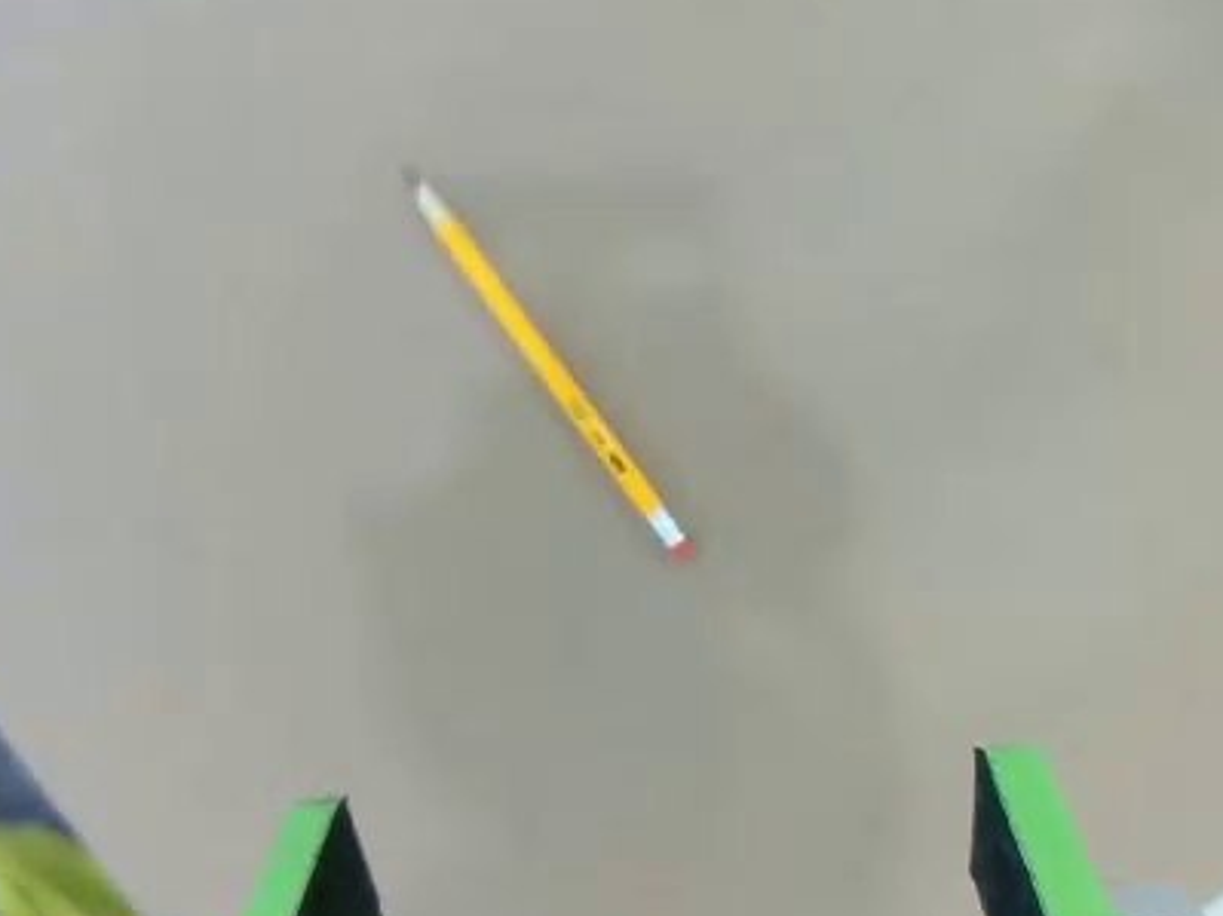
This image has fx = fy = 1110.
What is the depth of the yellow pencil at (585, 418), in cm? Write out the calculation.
Real size ≈ 16.3 cm
Opposite edges: (407, 174), (689, 560)
Size in the image = √((689 - 407)² + (560 - 174)²) = 478 px
Distance = focal length · real size / size in the image = 1110 · 16.3 / 478 = 37.9 cm
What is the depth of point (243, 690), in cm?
39.1
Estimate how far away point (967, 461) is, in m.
0.373
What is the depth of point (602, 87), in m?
0.356
